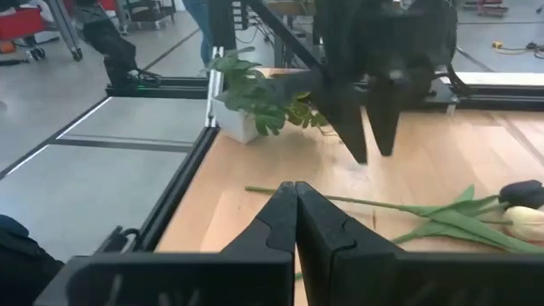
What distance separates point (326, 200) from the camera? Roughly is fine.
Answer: 9 cm.
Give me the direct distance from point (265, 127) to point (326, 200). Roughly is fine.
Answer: 27 cm.
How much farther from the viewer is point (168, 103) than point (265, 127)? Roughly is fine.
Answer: 202 cm.
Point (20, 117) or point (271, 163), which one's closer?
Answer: Point (271, 163).
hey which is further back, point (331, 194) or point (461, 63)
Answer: Point (461, 63).
